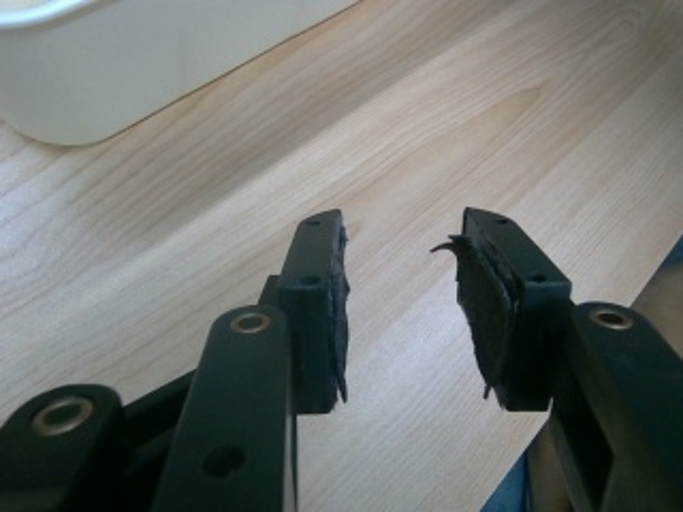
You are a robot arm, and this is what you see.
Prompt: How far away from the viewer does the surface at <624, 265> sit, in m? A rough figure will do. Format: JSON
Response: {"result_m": 0.24}

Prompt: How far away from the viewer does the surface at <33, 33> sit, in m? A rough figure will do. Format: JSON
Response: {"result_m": 0.12}

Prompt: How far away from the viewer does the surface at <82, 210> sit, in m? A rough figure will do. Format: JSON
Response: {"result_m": 0.18}

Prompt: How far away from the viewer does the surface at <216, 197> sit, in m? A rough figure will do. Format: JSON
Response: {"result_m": 0.19}

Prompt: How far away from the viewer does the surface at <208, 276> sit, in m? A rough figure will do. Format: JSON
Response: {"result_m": 0.18}

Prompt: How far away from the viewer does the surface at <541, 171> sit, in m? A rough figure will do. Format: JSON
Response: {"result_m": 0.24}

